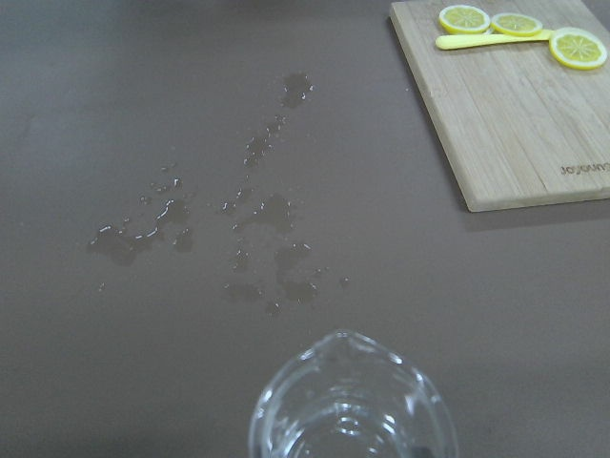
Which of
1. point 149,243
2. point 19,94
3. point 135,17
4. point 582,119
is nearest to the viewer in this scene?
point 149,243

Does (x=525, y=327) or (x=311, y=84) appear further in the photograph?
(x=311, y=84)

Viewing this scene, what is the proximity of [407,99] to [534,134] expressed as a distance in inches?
5.18

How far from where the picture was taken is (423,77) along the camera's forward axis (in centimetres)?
47.0

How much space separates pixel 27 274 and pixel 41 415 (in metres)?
0.120

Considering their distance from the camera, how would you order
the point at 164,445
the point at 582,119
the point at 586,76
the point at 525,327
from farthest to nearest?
the point at 586,76 > the point at 582,119 > the point at 525,327 > the point at 164,445

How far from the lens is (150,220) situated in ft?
1.276

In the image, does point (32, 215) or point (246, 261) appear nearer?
point (246, 261)

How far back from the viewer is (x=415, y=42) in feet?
1.668

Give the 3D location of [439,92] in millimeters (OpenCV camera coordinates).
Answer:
(138, -140, 456)

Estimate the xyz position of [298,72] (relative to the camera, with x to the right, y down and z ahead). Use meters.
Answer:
(-0.008, -0.178, 0.508)

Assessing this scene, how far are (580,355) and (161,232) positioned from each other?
33.9 centimetres

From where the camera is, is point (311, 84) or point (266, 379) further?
point (311, 84)

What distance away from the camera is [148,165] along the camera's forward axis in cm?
42.8

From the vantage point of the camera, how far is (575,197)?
1.248 ft

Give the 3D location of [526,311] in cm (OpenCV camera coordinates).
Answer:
(16.6, 6.3, 33.2)

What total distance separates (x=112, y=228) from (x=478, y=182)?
32.1 cm

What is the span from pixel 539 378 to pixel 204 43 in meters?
0.503

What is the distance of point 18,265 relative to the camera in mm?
364

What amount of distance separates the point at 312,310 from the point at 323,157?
0.161 metres

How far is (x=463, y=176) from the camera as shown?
39.3cm

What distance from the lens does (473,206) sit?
1.242ft

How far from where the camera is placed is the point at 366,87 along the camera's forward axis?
49.1 cm
